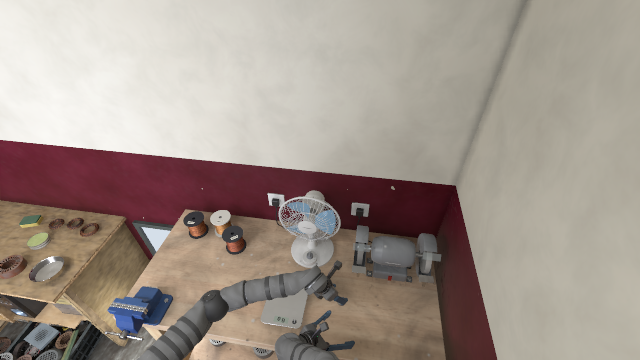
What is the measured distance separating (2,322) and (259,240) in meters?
2.068

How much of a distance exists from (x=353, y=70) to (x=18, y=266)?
1928 millimetres

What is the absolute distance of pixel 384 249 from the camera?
129.6cm

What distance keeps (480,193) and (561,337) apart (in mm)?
527

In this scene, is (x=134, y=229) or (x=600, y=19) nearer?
(x=600, y=19)

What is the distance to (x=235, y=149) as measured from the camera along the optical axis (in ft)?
4.529

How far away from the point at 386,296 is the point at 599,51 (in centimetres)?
108.8

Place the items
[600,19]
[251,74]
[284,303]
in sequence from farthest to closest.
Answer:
1. [284,303]
2. [251,74]
3. [600,19]

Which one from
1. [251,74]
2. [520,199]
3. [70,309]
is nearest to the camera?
[520,199]

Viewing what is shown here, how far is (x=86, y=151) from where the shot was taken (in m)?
1.556

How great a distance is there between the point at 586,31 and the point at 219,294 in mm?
1140

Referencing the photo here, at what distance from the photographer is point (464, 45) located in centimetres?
94.7

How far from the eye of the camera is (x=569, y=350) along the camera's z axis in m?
0.549

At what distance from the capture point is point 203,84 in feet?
3.905

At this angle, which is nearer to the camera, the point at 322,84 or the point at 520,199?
the point at 520,199

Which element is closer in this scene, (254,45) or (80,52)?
(254,45)

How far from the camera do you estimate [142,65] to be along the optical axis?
1.181 meters

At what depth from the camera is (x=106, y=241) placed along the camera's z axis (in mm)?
1755

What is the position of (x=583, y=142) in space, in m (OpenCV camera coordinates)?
(0.488, -0.069, 0.568)

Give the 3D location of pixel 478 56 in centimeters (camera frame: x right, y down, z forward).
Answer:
(49.7, -38.7, 96.1)

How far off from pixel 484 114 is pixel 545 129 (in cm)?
39.5

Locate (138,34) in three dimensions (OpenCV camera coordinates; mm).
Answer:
(-652, -523, 1101)

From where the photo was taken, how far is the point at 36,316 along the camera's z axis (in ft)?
6.215
